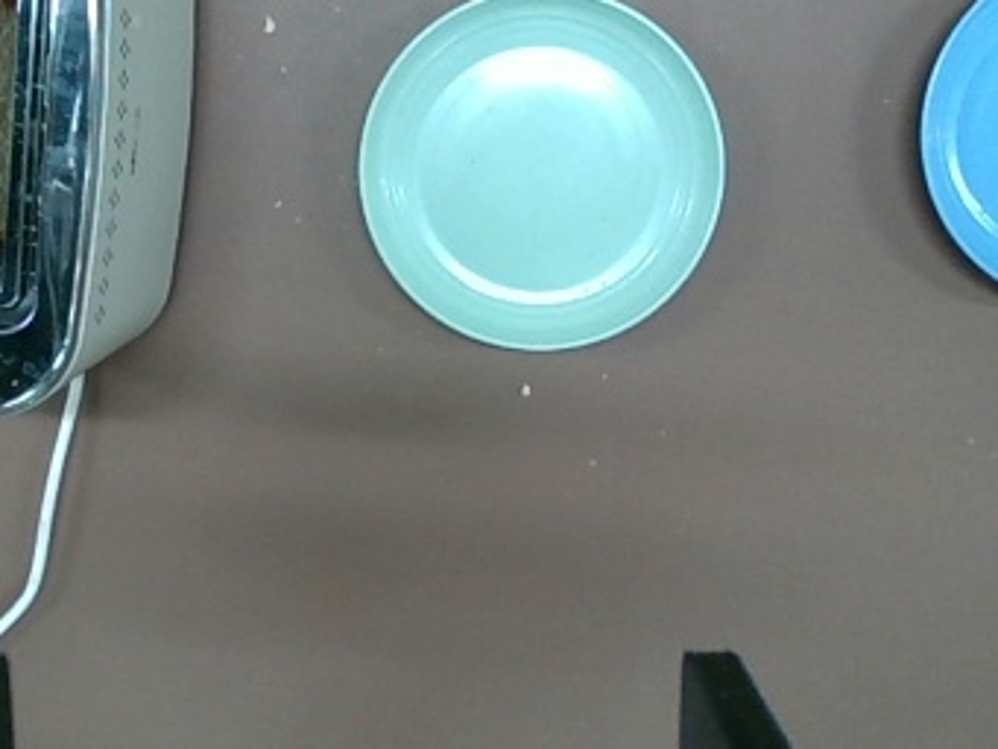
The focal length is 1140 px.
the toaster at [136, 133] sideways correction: 5 inches left
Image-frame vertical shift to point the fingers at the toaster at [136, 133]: up
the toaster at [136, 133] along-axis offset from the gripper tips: 15 inches
